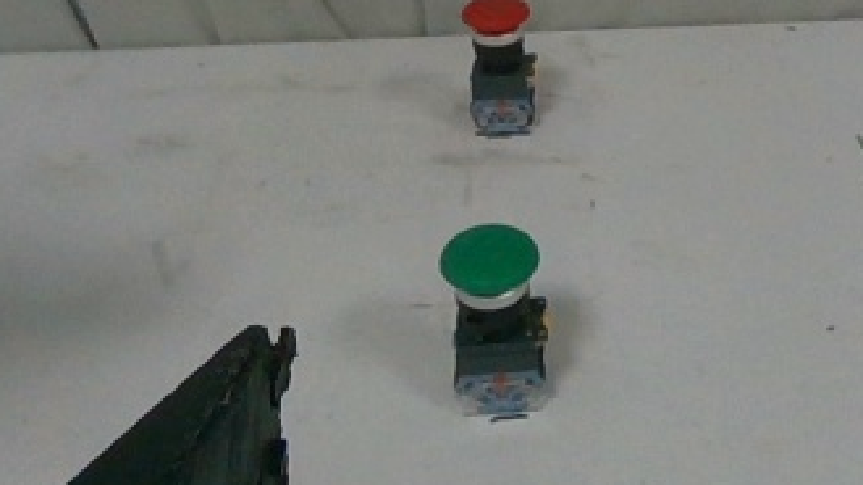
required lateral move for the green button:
left
